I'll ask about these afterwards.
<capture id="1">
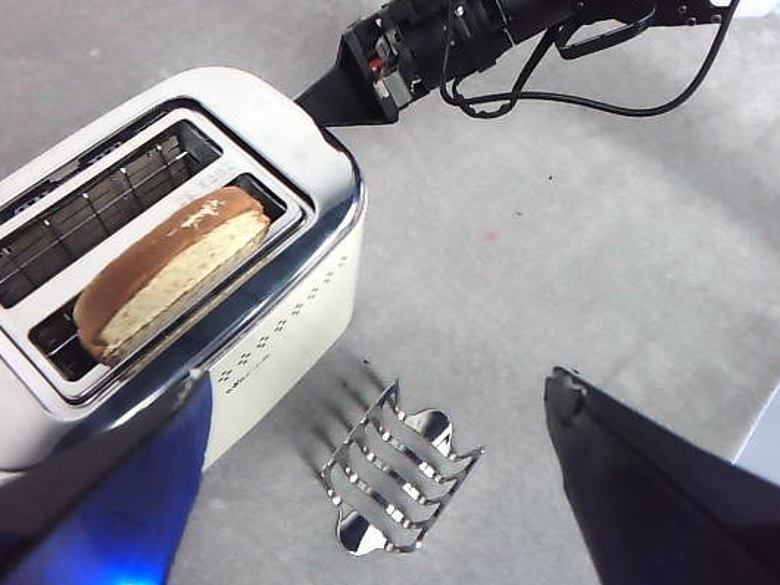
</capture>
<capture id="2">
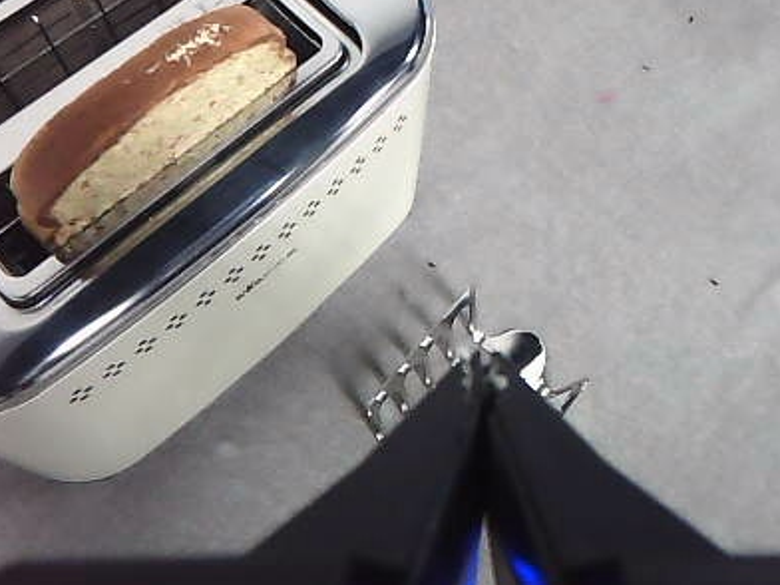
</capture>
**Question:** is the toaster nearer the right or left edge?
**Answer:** left

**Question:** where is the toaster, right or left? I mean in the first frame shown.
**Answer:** left

